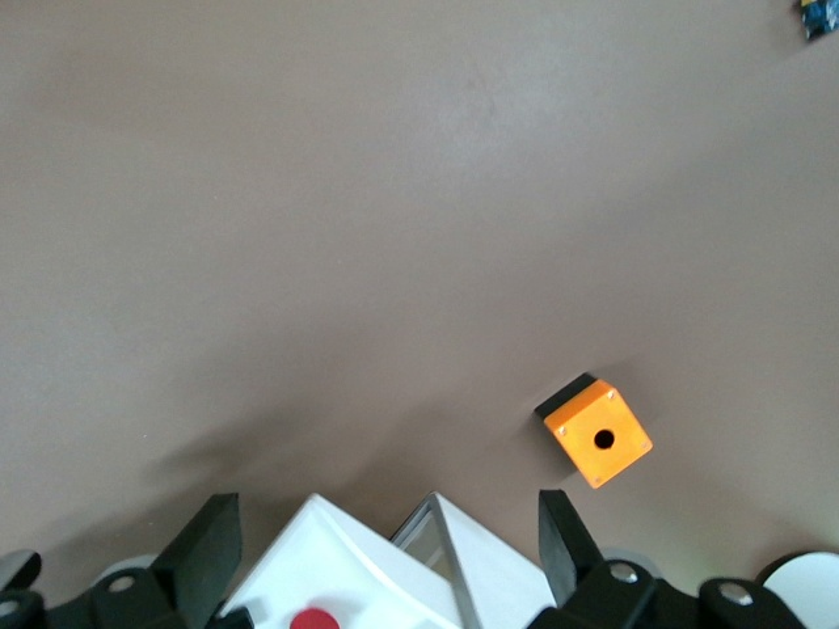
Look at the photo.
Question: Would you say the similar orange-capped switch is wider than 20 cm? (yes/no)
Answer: no

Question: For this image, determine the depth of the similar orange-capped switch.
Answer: approximately 48.5 cm

